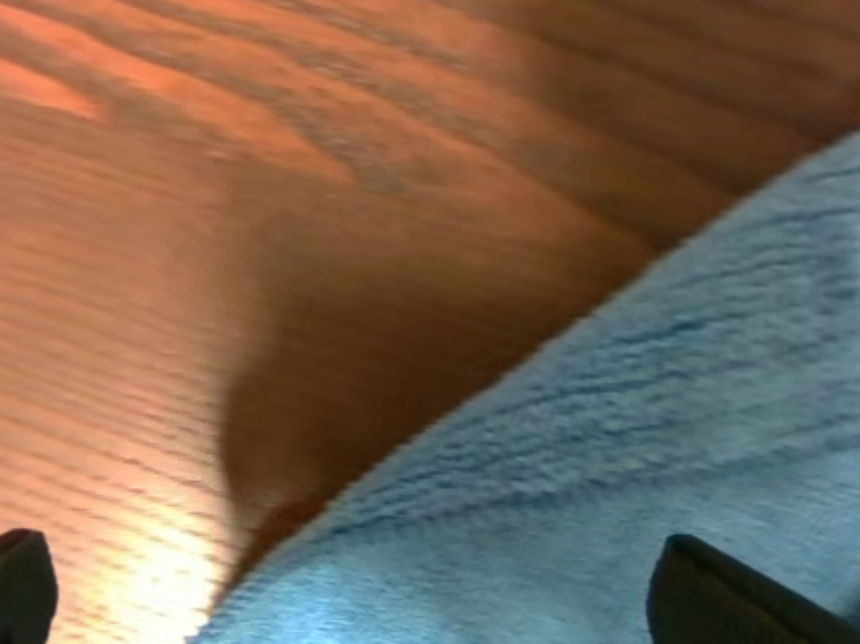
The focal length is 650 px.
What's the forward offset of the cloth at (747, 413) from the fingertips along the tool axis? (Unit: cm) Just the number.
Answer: 4.4
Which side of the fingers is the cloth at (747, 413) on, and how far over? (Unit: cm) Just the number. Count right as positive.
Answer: 8.5
